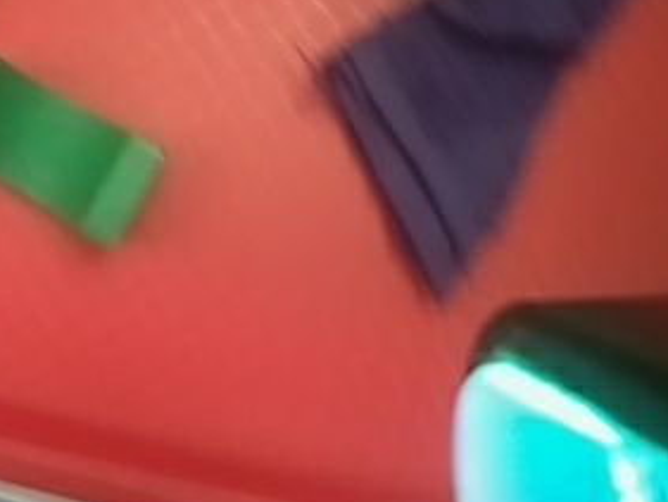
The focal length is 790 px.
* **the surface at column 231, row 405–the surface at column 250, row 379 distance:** 0.4 inches.
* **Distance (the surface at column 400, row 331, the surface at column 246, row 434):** 2.2 inches.
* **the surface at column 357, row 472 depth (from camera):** 9.7 inches.
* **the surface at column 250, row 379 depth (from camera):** 9.4 inches.
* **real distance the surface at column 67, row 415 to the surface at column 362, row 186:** 4.4 inches.
